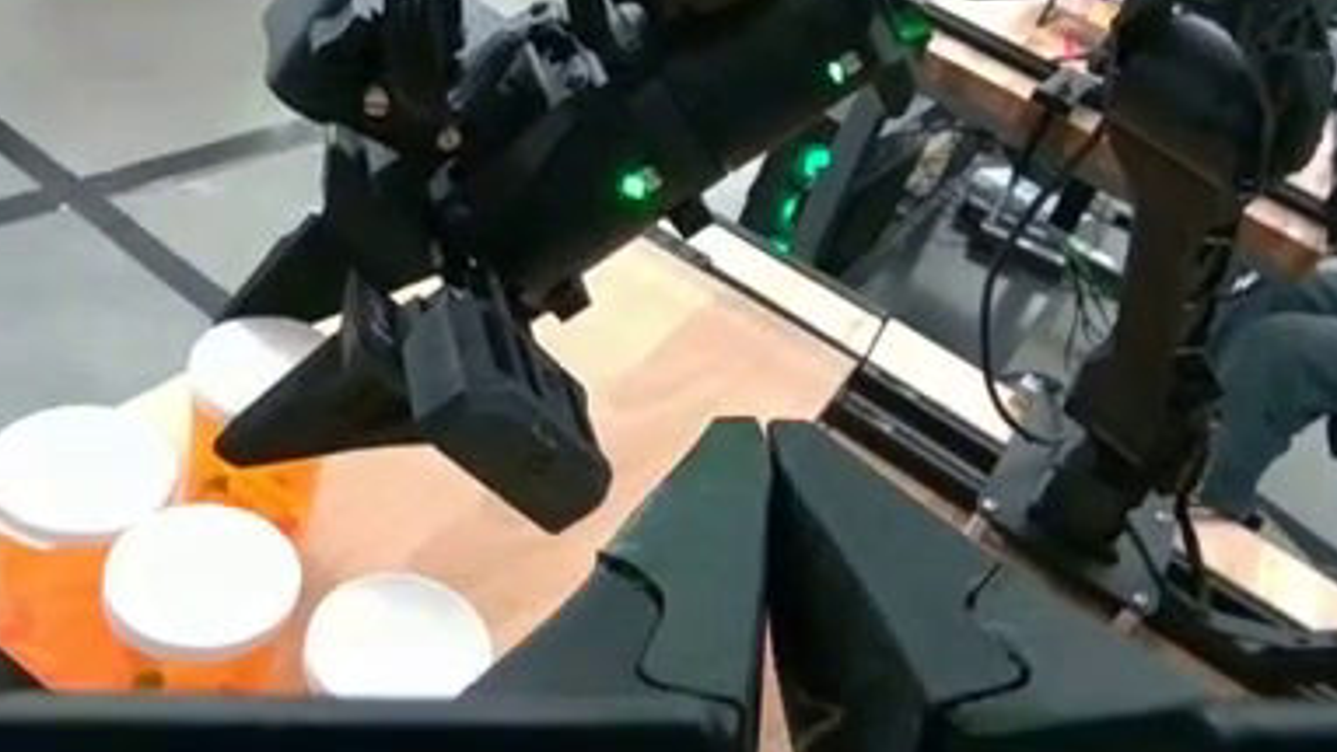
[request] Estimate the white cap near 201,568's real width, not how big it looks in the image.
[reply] 0.045 meters.
